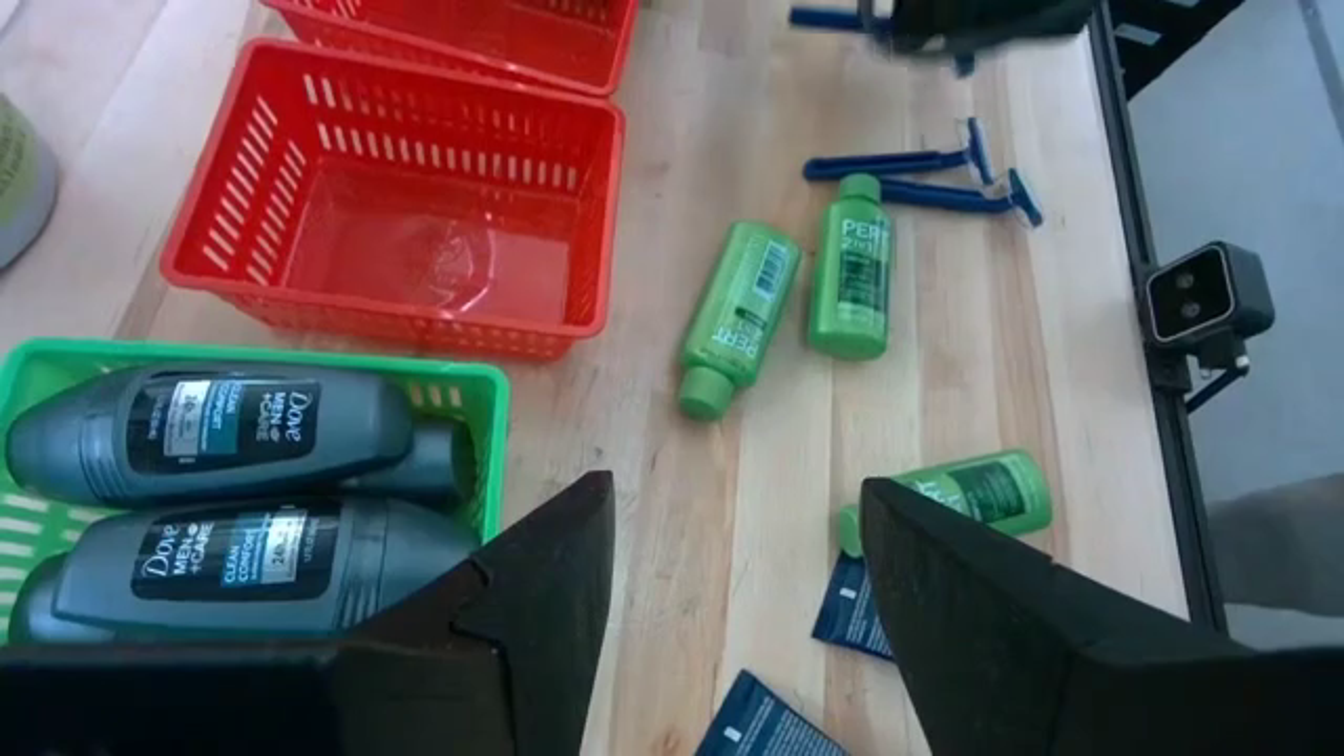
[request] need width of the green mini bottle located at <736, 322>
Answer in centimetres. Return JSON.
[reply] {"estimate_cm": 3}
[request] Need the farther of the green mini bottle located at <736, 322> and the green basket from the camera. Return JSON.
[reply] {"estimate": "green mini bottle"}
